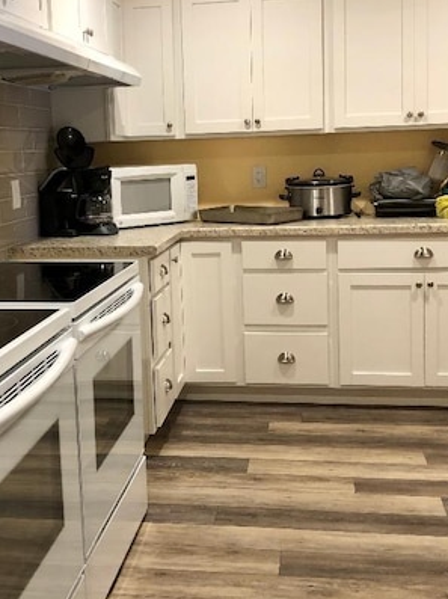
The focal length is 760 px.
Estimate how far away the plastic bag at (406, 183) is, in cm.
364.3
